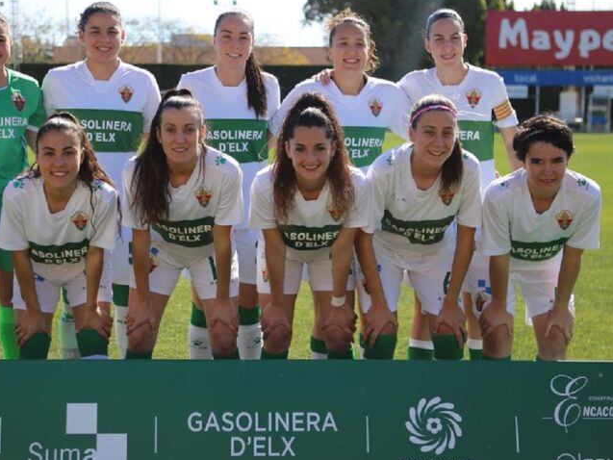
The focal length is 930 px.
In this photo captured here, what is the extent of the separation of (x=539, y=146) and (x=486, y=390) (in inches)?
51.3

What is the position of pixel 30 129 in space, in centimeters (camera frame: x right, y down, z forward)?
(-160, -58, 526)

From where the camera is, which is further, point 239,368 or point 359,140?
point 359,140

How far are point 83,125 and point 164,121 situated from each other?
1020 millimetres

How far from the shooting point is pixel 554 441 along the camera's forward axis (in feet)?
12.6

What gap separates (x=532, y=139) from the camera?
180 inches

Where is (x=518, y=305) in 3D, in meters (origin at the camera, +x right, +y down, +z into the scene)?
(1.76, 0.63, 7.95)

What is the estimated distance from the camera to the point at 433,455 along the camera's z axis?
3793 mm

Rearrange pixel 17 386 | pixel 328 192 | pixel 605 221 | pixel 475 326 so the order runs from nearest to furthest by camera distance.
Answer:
pixel 17 386 → pixel 328 192 → pixel 475 326 → pixel 605 221

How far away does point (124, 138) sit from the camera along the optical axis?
5413mm

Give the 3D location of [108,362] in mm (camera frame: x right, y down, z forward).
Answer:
(-796, 532, 3693)

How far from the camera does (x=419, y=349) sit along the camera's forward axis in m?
5.09

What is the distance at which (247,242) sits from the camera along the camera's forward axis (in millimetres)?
5212

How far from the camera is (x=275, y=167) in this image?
14.8ft

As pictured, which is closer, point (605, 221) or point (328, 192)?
point (328, 192)

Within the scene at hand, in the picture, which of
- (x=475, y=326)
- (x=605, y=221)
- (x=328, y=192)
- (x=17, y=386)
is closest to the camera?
(x=17, y=386)

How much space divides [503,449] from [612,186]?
14770mm

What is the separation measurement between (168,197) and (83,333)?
0.78 meters

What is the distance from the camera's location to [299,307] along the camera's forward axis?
769cm

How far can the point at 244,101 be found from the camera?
5.39 metres

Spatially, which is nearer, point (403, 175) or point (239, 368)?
point (239, 368)

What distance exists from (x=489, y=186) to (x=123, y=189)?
1854 mm

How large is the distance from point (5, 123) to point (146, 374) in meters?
2.14
